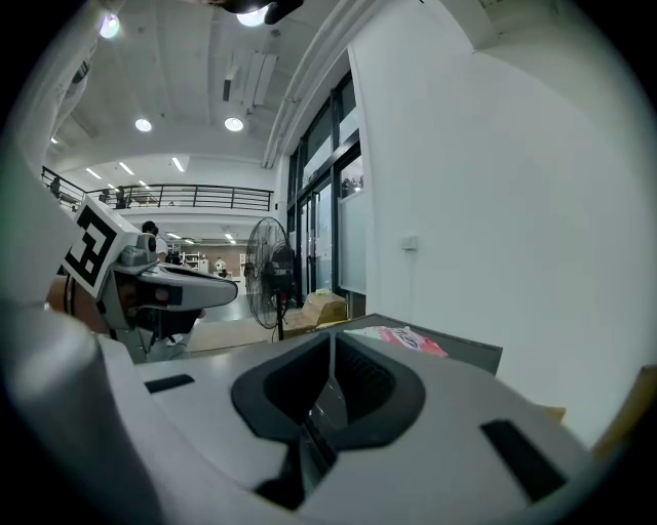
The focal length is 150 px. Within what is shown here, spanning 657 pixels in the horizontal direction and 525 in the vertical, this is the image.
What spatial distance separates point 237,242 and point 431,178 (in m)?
6.186

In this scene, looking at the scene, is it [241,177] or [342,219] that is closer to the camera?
[342,219]

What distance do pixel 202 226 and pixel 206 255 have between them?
1.253 metres

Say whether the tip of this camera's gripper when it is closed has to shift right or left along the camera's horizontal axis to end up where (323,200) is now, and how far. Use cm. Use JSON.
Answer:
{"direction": "left", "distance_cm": 13.8}

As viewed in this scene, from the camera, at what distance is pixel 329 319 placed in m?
1.575

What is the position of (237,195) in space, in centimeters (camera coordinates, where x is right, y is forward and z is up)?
(-299.6, 424.5, 203.2)

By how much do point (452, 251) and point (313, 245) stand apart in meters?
2.398

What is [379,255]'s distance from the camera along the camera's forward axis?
3.666 feet

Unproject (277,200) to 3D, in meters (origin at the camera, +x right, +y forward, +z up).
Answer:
(-1.579, 4.174, 1.708)

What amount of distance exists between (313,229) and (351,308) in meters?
1.632

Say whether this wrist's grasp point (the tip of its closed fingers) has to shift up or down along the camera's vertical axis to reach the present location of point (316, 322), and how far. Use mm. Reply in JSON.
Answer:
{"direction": "down", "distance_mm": 602}

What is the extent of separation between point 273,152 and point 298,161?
1.298 m

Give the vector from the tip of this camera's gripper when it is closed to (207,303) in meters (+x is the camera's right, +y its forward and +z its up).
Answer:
(-0.128, 0.031, 0.006)

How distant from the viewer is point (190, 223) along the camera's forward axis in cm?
362.2

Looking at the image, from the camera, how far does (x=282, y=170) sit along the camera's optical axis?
4083 mm

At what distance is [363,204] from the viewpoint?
1.716 m

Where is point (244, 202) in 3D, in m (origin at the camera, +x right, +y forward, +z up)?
(-2.772, 4.360, 1.807)

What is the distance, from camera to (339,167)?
2.110m

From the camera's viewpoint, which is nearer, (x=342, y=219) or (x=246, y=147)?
(x=342, y=219)

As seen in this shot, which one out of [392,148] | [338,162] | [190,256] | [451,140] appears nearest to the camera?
[451,140]

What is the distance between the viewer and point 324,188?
2495mm

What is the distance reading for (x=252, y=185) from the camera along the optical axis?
4414 millimetres

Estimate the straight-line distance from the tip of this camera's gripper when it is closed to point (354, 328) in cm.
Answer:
58.0

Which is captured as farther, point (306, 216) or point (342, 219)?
point (306, 216)

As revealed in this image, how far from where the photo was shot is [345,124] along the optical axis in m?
1.958

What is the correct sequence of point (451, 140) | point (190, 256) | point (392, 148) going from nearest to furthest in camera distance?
point (451, 140) → point (392, 148) → point (190, 256)

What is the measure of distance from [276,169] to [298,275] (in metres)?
3.629
